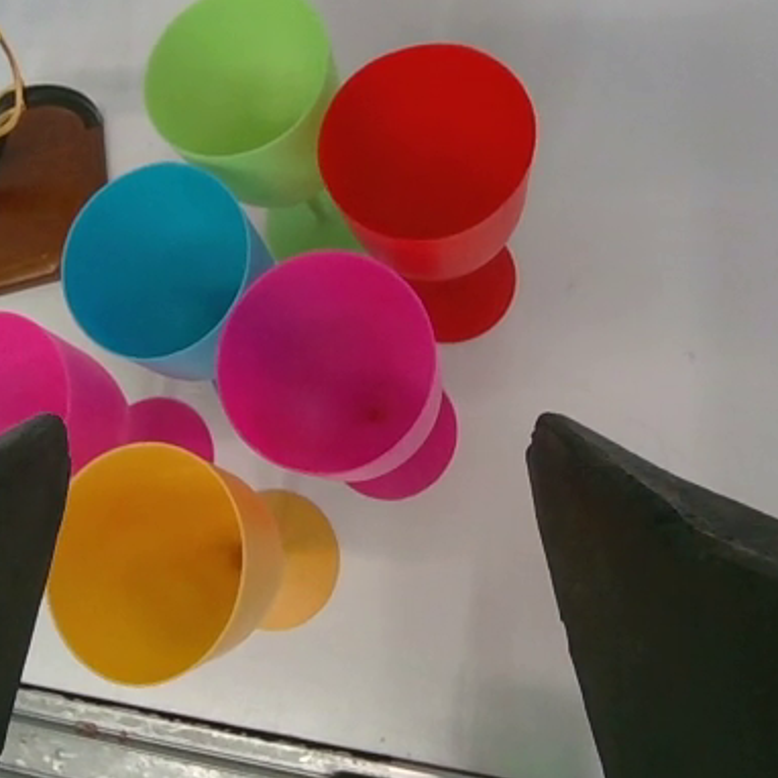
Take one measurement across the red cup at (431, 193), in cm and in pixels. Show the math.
Real size ≈ 8.0 cm
Opposite edges: (365, 246), (534, 112)
Size in pixels = √((534 - 365)² + (246 - 112)²) = 216 px
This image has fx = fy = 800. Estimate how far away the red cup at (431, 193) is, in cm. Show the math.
Depth = focal length · real size / size in pixels = 800 · 8.0 / 216 = 29.6 cm
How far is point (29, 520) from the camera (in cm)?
12.7
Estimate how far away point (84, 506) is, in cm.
30.6
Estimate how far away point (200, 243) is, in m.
0.362
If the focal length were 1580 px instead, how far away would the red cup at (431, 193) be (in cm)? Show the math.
Depth = focal length · real size / size in pixels = 1580 · 8.0 / 216 = 58.5 cm
